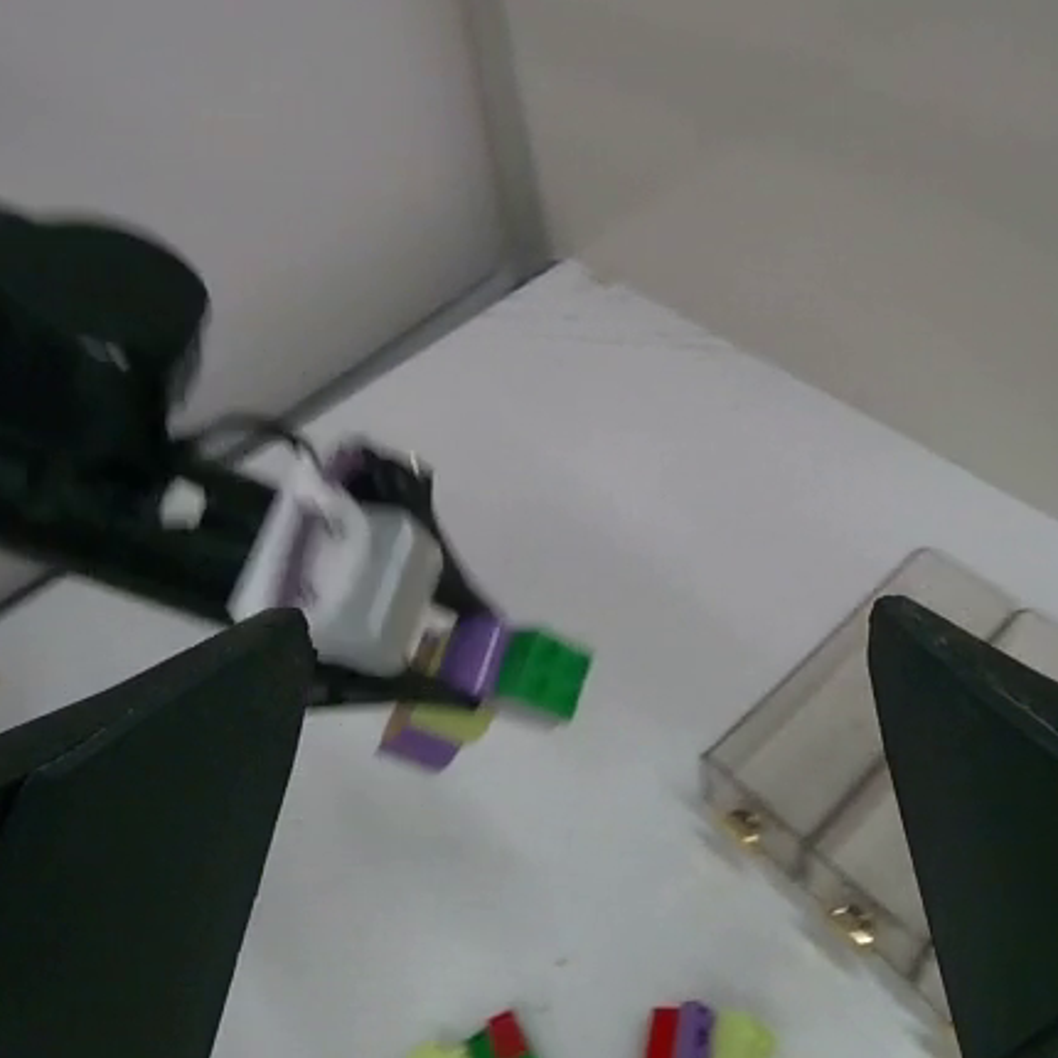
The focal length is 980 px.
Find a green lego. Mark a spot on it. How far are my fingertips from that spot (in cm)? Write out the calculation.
Where the fingertips would meet: pixel (588, 622), depth ≈ 14.9 cm
Green lego: pixel (544, 672), depth ≈ 40.6 cm
Ahead = object depth − fingertip depth = 40.6 − 14.9 = 25.7 cm
Right of the fingertips ≈ -2.7 cm
Down from the fingertips ≈ 5.4 cm
Total distance = √(ahead² + right² + down²) = √(25.7² + (-2.7)² + 5.4²) = 26.4 cm
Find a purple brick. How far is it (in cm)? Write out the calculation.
Pixel: (478, 643)
Edges: (462, 691), (487, 616)
Apparent size = √((487 − 462)² + (691 − 616)²) = 79 px
Physical size ≈ 3.3 cm
Distance = focal length × physical size ÷ apparent size = 980 × 3.3 ÷ 79 = 40.9 cm
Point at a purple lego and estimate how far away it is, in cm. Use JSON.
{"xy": [697, 1019], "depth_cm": 49.9}
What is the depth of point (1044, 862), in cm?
8.7
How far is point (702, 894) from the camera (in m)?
0.591
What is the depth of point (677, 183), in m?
0.830
